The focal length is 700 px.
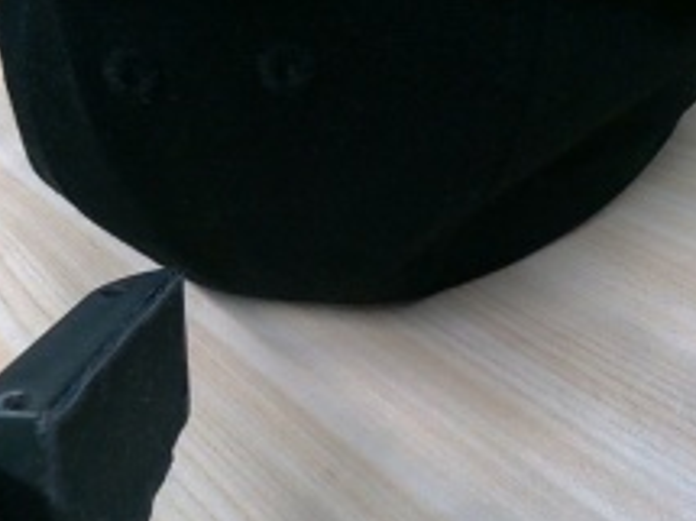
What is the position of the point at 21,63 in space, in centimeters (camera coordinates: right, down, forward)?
(-5.4, -3.3, 11.9)

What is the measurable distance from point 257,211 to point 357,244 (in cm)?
2.1

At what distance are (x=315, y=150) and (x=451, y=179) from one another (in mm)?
25

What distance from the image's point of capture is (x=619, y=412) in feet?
0.43

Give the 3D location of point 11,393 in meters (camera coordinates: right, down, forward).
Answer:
(-0.031, 0.012, 0.066)

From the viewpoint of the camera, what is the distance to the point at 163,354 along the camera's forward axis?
8.9cm

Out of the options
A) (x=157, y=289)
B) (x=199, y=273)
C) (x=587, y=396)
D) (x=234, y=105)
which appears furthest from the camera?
(x=199, y=273)

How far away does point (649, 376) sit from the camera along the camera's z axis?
13.6 cm

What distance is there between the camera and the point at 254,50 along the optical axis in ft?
0.35

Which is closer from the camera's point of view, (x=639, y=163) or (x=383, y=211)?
(x=383, y=211)

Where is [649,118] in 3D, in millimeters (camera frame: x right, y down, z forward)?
(64, -30, 146)

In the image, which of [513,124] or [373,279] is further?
[373,279]

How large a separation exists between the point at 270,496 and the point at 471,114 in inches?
3.15

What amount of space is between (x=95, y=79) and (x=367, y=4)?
0.04m

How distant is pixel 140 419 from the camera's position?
0.268ft

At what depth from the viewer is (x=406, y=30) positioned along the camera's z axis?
107 millimetres

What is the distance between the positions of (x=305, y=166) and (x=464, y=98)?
0.098 feet

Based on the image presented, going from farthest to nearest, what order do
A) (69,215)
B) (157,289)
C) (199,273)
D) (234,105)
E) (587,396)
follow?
(69,215) > (199,273) > (587,396) > (234,105) > (157,289)

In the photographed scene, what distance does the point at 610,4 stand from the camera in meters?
0.11

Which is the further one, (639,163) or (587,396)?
(639,163)

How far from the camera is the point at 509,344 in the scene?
0.15m

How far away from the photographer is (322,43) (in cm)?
10.8

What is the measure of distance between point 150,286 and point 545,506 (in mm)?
80
